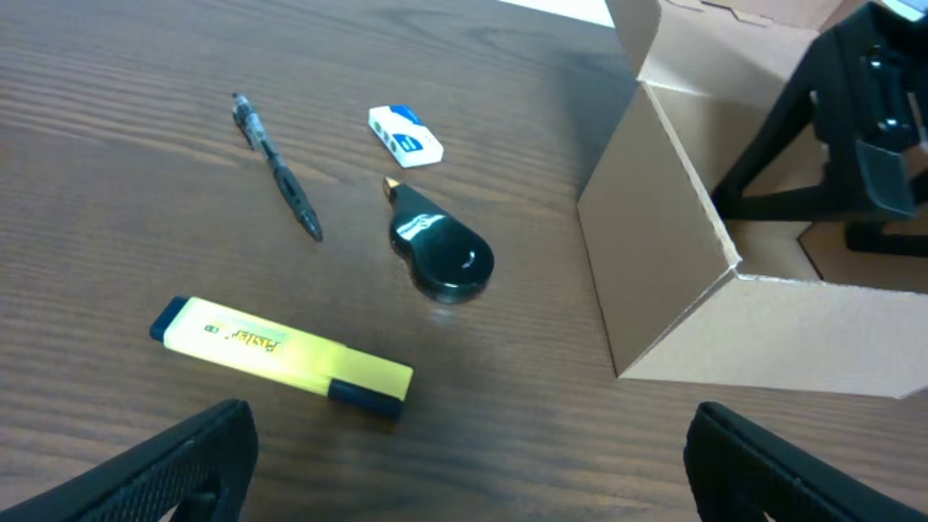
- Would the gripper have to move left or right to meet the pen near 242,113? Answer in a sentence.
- The pen near 242,113 lies to the gripper's left.
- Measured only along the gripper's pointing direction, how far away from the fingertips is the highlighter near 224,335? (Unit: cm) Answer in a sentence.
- The forward offset of the highlighter near 224,335 from the gripper's fingertips along the gripper's pointing direction is 10.0 cm.
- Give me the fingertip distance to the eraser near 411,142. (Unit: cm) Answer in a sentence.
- The gap from the gripper tips to the eraser near 411,142 is around 25.0 cm.
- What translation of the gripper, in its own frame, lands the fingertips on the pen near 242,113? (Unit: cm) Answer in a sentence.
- The fingertips will meet the pen near 242,113 after a gripper-frame move of 14.9 cm left, 2.4 cm up and 24.9 cm forward.
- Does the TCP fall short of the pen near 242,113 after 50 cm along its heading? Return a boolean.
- false
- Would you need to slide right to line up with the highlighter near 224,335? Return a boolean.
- false
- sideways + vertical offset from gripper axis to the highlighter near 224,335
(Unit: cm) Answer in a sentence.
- To line the gripper up with the highlighter near 224,335 in its own frame, it should move 10.7 cm left and 4.8 cm down.
